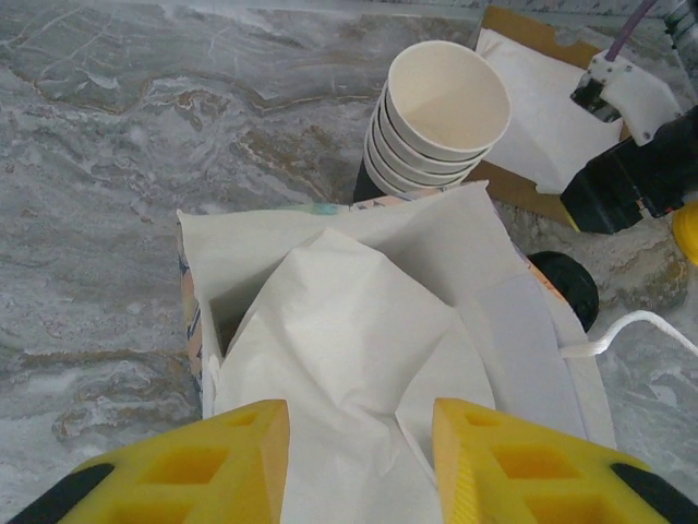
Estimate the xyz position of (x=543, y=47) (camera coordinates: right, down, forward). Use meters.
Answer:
(0.234, -0.266, 0.524)

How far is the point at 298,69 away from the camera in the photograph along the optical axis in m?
0.480

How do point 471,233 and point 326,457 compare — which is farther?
point 326,457

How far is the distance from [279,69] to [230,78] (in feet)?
0.181

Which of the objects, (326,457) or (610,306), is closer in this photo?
(326,457)

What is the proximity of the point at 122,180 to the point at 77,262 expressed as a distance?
0.281ft

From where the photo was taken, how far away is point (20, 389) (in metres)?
0.334

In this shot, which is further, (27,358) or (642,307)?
(642,307)

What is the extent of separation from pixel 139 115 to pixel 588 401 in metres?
0.449

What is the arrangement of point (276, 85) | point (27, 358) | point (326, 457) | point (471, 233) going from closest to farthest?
1. point (471, 233)
2. point (326, 457)
3. point (27, 358)
4. point (276, 85)

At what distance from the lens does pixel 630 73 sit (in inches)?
12.82

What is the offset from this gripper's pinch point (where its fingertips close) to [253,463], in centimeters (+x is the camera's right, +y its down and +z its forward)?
(-1.7, -0.4, -2.7)

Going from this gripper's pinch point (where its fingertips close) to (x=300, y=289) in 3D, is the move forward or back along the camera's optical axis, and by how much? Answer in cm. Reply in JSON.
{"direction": "forward", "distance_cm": 10.9}

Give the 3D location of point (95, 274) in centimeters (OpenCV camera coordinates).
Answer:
(-22.6, 1.0, 37.0)

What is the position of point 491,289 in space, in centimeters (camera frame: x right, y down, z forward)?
(5.9, 1.2, 18.3)

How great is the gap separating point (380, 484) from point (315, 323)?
0.084 metres

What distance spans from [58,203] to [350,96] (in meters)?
0.312

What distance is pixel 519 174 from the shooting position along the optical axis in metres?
0.439

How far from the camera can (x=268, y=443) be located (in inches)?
2.95

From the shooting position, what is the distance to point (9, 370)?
0.336 m

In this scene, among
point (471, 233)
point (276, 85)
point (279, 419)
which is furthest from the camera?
point (276, 85)

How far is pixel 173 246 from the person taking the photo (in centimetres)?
39.2

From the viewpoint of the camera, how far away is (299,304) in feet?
0.669

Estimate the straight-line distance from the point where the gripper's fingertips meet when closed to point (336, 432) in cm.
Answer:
12.4

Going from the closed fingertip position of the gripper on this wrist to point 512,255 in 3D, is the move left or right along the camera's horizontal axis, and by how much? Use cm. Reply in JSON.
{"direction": "right", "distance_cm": 5.8}

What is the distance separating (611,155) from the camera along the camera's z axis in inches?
13.26

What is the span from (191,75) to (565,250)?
0.452 metres
